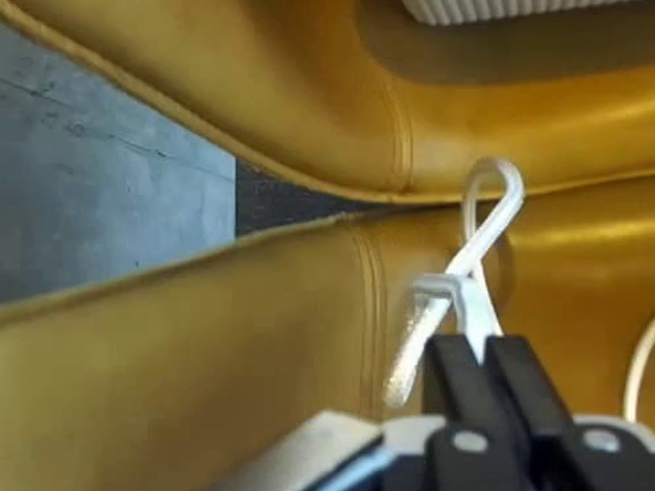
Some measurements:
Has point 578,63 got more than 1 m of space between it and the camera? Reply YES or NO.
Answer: NO
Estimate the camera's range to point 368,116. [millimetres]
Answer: Roughly 426 mm
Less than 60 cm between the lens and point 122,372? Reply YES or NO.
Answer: YES
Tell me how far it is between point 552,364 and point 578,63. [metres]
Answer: Roughly 0.141 m
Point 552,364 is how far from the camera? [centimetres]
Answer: Roughly 45.7 cm
